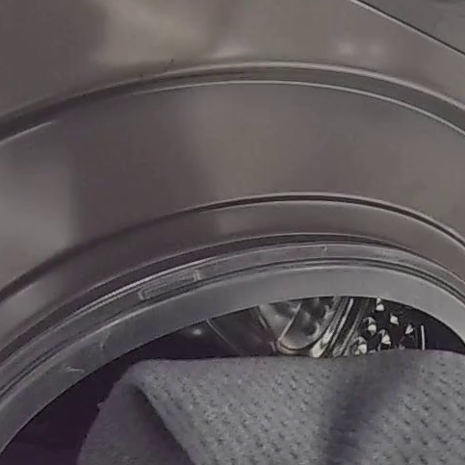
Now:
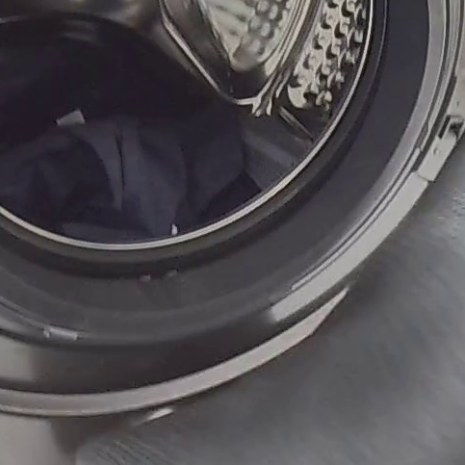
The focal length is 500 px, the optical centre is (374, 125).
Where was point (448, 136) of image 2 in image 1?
out of view
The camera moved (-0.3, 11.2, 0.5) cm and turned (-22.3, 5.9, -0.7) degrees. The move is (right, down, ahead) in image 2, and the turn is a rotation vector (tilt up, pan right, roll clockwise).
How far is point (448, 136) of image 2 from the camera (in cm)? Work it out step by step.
In image 1: out of view, so can't triangulate
Depth by eye ≈ 39.4 cm
